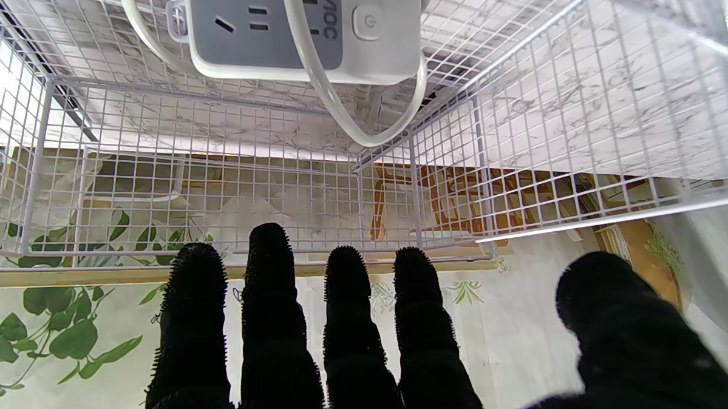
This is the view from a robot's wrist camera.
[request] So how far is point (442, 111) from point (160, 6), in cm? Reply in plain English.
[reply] In the real scene, point (442, 111) and point (160, 6) are separated by 25.0 cm, point to point.
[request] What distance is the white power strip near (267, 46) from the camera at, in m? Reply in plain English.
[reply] In this image, the depth of the white power strip near (267, 46) is roughly 0.143 m.
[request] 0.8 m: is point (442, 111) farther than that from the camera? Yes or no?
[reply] No.
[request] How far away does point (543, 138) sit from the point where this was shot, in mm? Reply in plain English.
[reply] From where the picture was taken, point (543, 138) is about 493 mm away.
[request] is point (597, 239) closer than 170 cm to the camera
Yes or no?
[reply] Yes.
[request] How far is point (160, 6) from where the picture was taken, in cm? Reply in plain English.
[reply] The distance between the lens and point (160, 6) is 21.2 cm.
